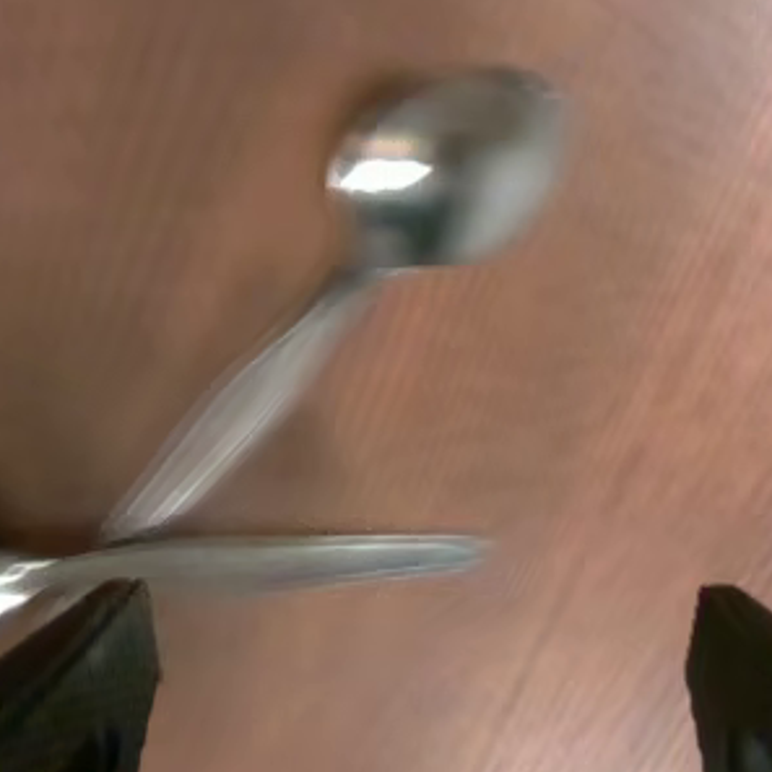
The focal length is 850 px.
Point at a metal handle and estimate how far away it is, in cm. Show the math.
Location: (248, 404)
Edges: (216, 386), (263, 434)
Size in the image = sqrt((263 - 216)**2 + (434 - 386)**2) = 67 px
True size ~ 1.2 cm
Distance = focal length * true size / size in the image = 850 * 1.2 / 67 = 15.2 cm
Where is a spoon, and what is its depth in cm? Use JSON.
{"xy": [445, 165], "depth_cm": 13.9}
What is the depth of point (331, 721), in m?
0.179
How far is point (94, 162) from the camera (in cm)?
14.0
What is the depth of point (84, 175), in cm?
14.1
